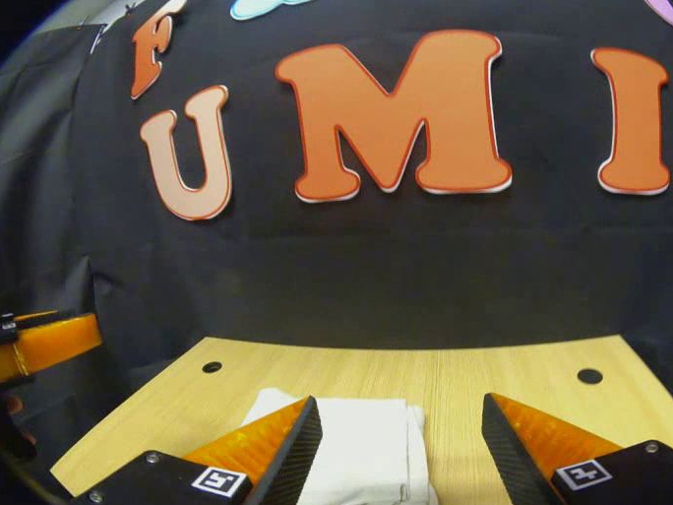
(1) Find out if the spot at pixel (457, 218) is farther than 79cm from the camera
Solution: No
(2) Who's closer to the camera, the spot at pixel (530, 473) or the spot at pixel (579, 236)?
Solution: The spot at pixel (530, 473)
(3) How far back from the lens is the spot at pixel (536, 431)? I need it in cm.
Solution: About 8.5cm
